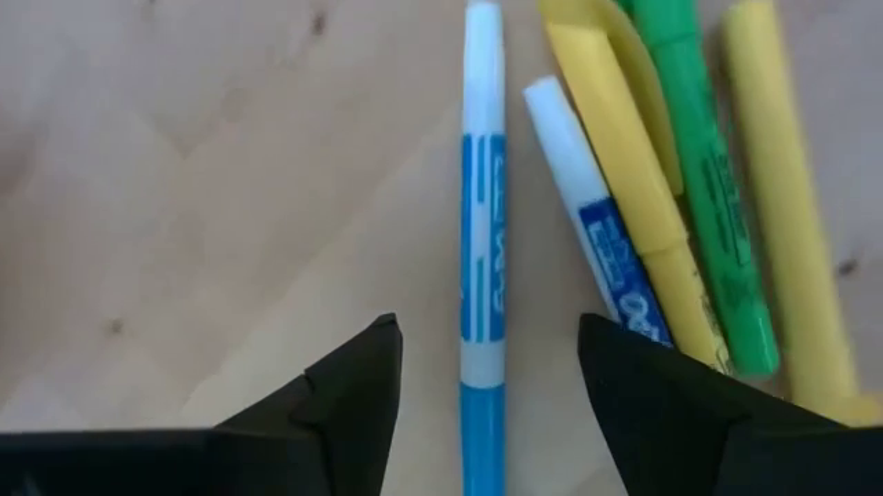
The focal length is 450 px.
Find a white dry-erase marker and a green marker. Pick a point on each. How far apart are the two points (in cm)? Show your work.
White dry-erase marker: at (621, 274), depth ≈ 10.1 cm
Green marker: at (667, 22), depth ≈ 9.5 cm
Gap across the image ≈ 5.5 cm
Depth gap = 10.1 − 9.5 = 0.6 cm
Straight-line distance = √(gap across the image² + depth gap²) = √(5.5² + 0.6²) = 5.5 cm
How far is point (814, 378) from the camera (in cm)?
9.9
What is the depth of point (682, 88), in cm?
9.6
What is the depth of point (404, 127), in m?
0.116
